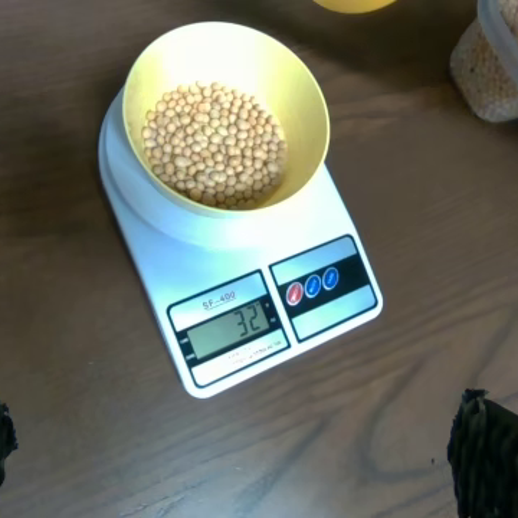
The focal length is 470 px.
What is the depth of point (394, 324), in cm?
34.5
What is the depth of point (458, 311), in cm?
36.0
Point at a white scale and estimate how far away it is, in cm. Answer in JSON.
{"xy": [262, 287], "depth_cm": 30.6}
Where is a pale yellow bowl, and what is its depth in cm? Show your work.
Position in the image: (213, 51)
Opposite edges: (140, 159), (310, 74)
Span in pixels = √((310 − 140)² + (159 − 74)²) = 190 px
True span ≈ 11.4 cm
Distance = focal length × true span ÷ span in pixels = 470 × 11.4 ÷ 190 = 28.2 cm
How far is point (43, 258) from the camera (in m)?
0.30
